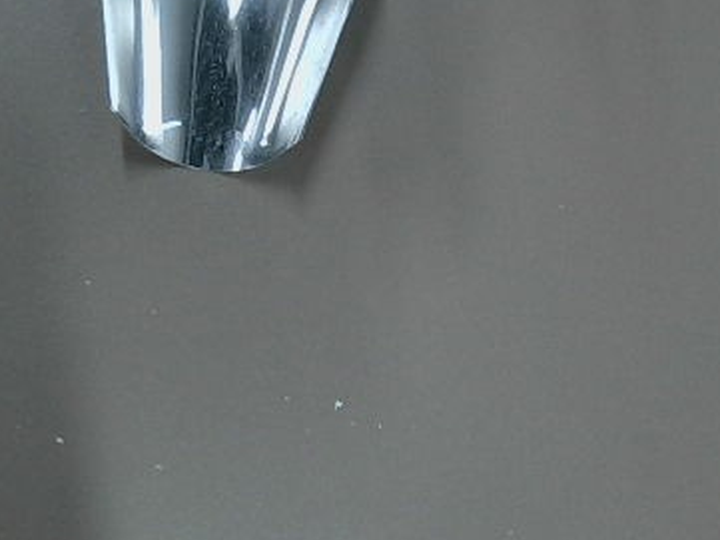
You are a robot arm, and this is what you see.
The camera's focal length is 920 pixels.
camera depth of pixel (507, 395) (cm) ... 35.3
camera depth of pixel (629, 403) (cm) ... 36.0
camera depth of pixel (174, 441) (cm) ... 33.5
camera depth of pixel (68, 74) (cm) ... 33.3
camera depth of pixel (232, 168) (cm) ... 32.6
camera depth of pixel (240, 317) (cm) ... 34.0
